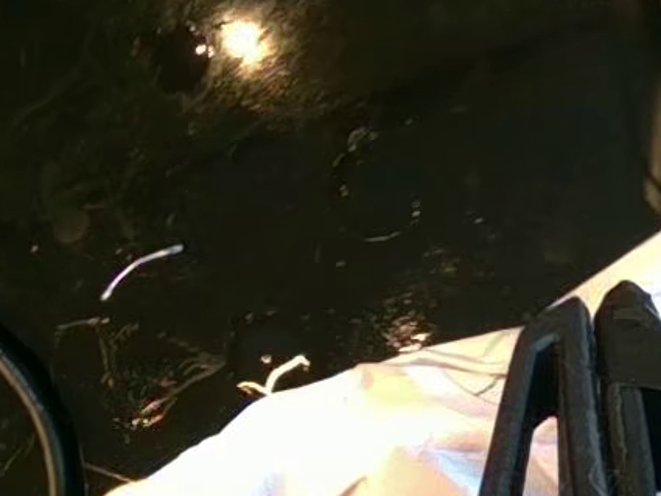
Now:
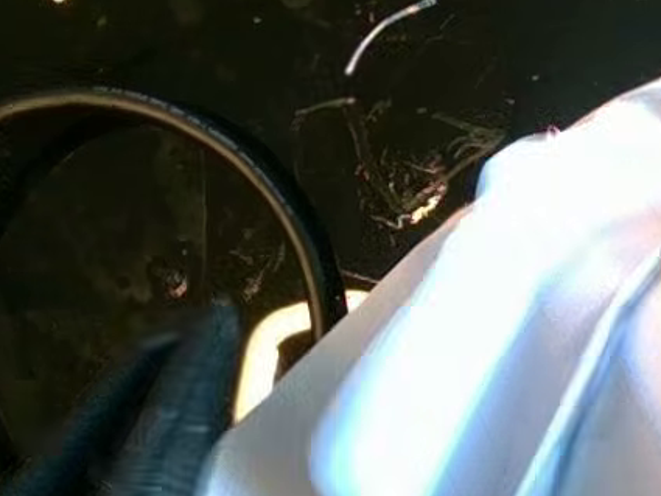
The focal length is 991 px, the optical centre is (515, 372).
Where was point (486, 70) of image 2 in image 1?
[215, 307]
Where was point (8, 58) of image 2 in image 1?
out of view
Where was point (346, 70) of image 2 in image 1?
[102, 296]
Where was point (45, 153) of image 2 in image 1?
out of view
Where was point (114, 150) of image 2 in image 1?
out of view
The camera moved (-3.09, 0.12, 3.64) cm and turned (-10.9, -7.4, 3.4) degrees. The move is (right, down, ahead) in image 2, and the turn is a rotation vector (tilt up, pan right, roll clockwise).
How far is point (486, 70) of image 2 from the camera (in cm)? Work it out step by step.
Same point in image 1: (215, 307)
Lens distortion: small
With the camera's turn undone = (215, 307) rotated by (10.9, 7.4, -3.4) degrees = (335, 132)
Shift in x = 335 - 486 = -151 px
Pixels from centre = 335 - 515 = -180 px
Depth = (focal length · move right - pixels from centre · move ahead) / shift = (991 · (-3.09) - (-180) · 3.64) / (-151) = (-3062.19 - (-655.2)) / (-151) = -2406.99 / (-151) = 15.9 cm
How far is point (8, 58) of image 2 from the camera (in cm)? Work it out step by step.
Same point in image 1: out of view, so can't triangulate
Estimated depth ≈ 18.7 cm
